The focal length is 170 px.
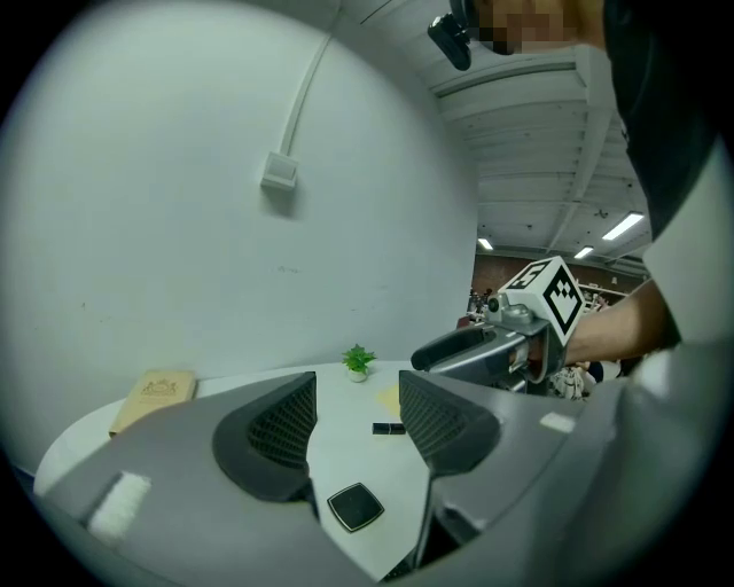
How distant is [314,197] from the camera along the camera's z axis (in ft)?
1.613

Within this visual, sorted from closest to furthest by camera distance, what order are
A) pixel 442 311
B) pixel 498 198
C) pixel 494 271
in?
pixel 442 311 < pixel 498 198 < pixel 494 271

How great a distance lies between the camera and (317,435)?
29.2 cm

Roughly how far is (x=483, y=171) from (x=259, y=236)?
2703mm

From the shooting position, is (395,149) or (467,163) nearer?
(395,149)

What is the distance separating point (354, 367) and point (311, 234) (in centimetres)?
42.3

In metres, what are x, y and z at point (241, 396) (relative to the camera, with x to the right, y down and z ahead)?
(-0.062, 0.054, 0.069)

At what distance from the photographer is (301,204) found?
470 millimetres

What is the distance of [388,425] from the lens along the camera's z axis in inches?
12.61

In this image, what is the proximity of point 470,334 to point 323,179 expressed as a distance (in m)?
0.580

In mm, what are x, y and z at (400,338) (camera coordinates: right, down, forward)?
(207, 271, 934)

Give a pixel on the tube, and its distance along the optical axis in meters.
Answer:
[389,429], 0.314 meters

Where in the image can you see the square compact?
[356,506]

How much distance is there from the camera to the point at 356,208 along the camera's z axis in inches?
23.61

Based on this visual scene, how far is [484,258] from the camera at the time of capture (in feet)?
15.250

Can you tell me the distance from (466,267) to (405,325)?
41.28 inches

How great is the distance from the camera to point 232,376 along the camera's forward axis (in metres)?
0.403

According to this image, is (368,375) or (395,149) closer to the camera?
(368,375)

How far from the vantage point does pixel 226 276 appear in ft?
1.226
